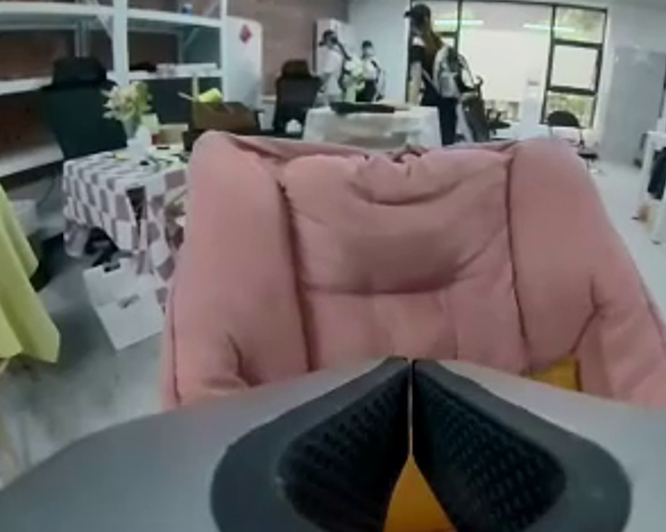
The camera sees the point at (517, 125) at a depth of 425 centimetres.
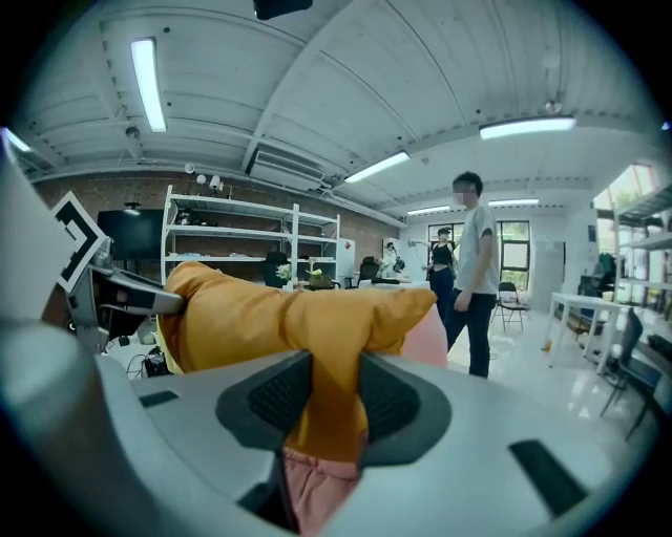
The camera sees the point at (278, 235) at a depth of 245 centimetres.
